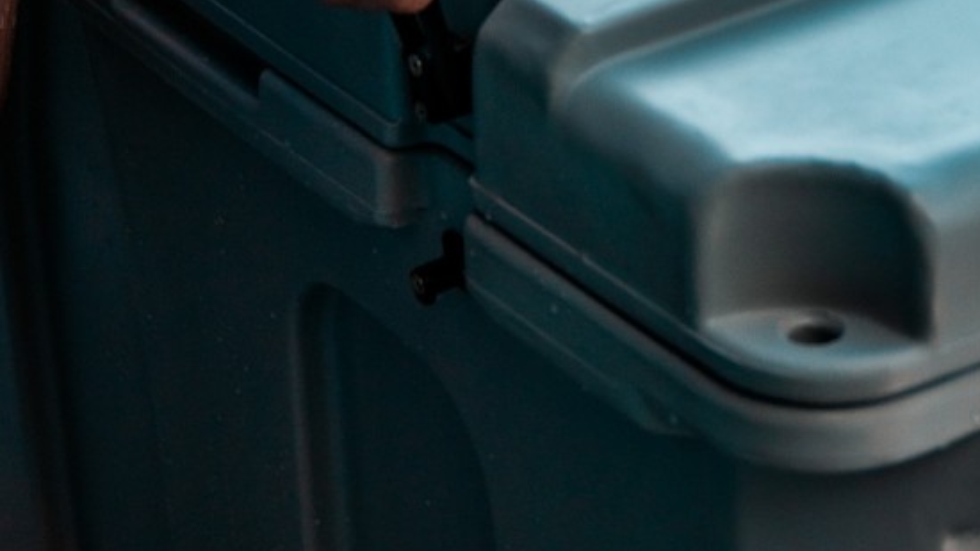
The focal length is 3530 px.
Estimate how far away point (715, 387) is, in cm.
116.0
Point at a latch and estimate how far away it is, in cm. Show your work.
Pixel: (435, 66)
Endpoints: (421, 15), (451, 122)
Apparent span = √((451 − 421)² + (122 − 15)²) = 111 px
Real span ≈ 3.9 cm
Depth = focal length × real span / apparent span = 3530 × 3.9 / 111 = 124.0 cm
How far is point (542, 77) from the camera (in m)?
1.20
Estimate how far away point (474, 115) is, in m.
1.25
